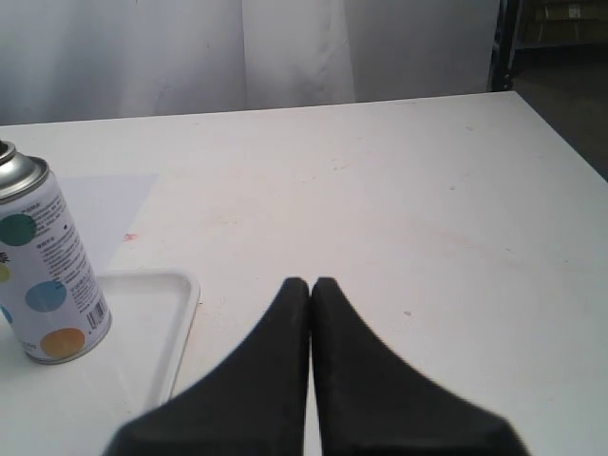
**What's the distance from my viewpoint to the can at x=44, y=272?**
approximately 29.2 cm

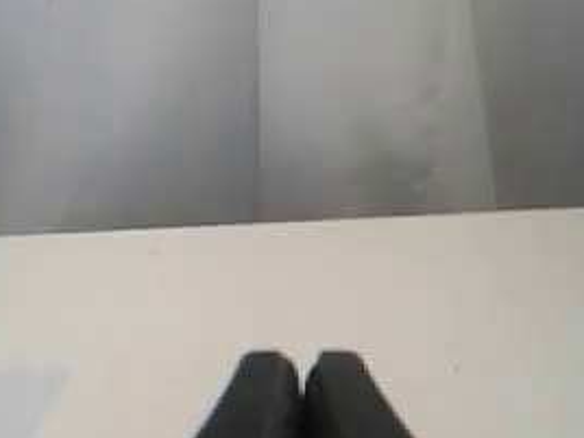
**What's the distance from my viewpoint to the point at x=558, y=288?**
approximately 62.0 cm

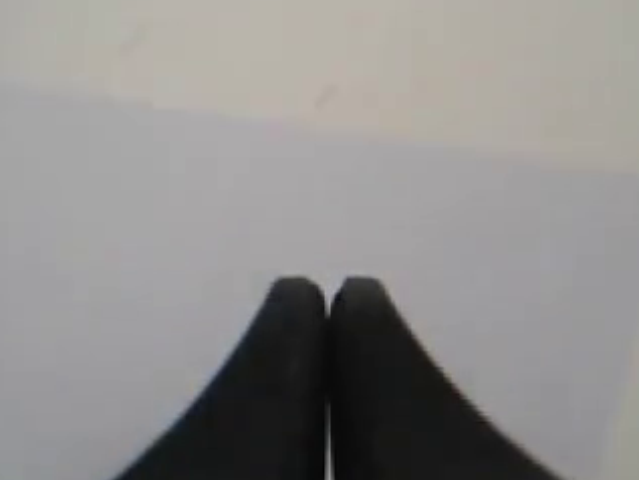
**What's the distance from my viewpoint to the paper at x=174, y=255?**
approximately 33.1 cm

